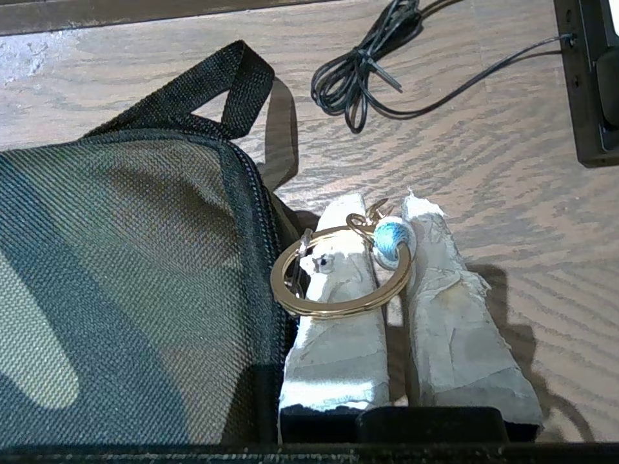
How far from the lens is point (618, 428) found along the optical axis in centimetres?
26.6

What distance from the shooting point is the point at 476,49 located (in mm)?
324

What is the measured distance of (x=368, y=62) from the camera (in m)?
0.324

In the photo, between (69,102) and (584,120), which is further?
(69,102)

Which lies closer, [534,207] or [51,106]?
[534,207]

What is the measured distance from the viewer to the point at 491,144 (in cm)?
30.9

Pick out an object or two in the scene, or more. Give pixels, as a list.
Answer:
- bag (95, 289)

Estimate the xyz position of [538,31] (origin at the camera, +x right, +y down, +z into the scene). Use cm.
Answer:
(18.7, -16.5, 31.9)

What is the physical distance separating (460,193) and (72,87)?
1.087 feet

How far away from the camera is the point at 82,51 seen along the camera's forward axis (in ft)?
1.203

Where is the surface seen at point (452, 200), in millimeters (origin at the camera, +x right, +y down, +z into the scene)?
(110, -24, 307)

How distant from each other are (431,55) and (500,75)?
0.058 metres

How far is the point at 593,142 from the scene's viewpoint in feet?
0.882

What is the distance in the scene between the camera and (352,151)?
0.324 m

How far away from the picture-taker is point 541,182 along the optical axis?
0.980ft

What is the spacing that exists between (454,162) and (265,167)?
148mm

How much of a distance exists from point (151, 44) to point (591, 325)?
0.415 m
